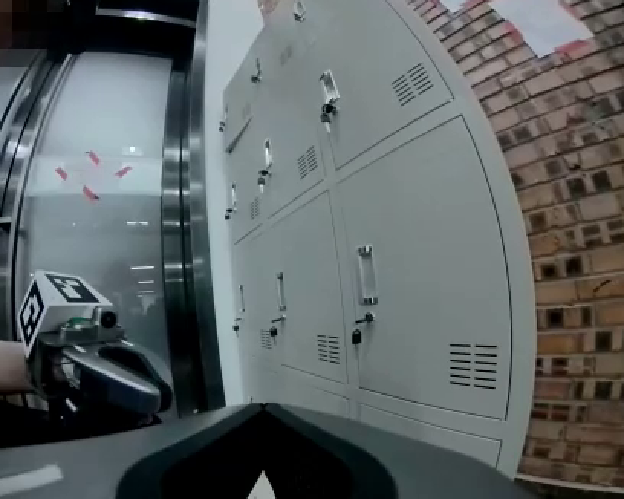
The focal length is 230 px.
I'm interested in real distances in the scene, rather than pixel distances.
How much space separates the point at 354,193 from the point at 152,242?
91.8 cm

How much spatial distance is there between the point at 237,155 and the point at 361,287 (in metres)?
0.77

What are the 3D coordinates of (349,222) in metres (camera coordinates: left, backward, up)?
(-0.073, -0.462, 0.053)

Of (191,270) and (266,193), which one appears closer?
(266,193)

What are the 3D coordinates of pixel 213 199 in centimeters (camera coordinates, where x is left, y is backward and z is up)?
(41.2, -94.0, 22.5)

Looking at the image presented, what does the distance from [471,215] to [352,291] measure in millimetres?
239

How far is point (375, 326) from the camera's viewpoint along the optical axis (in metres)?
0.39

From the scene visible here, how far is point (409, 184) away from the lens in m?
0.37

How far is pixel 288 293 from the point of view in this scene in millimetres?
602

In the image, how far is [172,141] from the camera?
42.40 inches

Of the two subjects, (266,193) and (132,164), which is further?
(132,164)

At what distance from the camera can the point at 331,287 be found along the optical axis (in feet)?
1.59

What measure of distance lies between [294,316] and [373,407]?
293mm

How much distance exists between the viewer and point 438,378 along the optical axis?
0.968 feet

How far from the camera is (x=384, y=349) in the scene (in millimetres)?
372

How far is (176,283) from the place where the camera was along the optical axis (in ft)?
2.98

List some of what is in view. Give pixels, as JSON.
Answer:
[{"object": "dark-framed glass door", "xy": [109, 190]}]

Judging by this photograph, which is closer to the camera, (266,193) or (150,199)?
(266,193)
